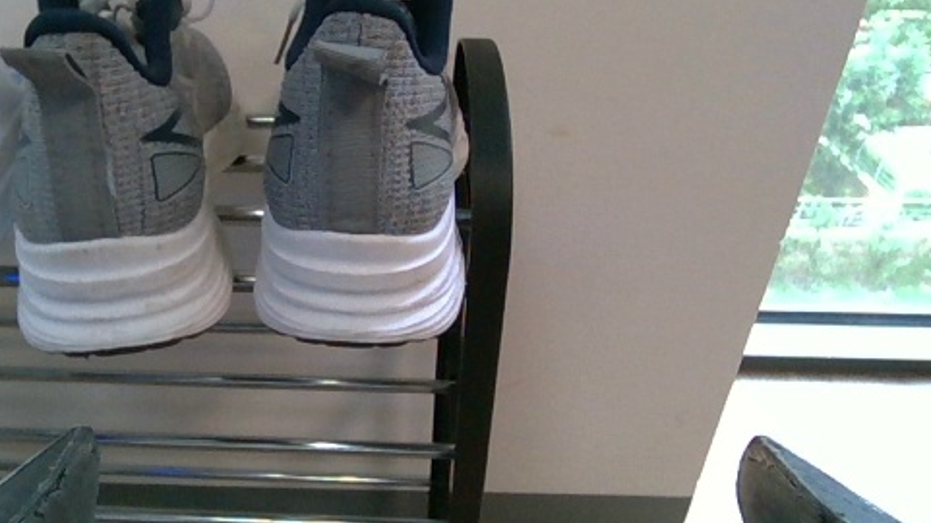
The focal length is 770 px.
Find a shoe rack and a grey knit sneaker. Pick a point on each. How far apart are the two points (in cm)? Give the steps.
Shoe rack: pixel (436, 477), depth ≈ 60.1 cm
Grey knit sneaker: pixel (120, 258), depth ≈ 27.4 cm
Offset in the image plane ≈ 21.7 cm
Depth offset = 60.1 - 27.4 = 32.7 cm
Total distance = √(offset in the image plane² + depth offset²) = √(21.7² + 32.7²) = 39.2 cm
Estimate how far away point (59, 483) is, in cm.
8.6
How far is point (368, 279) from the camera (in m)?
0.27
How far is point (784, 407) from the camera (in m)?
1.04
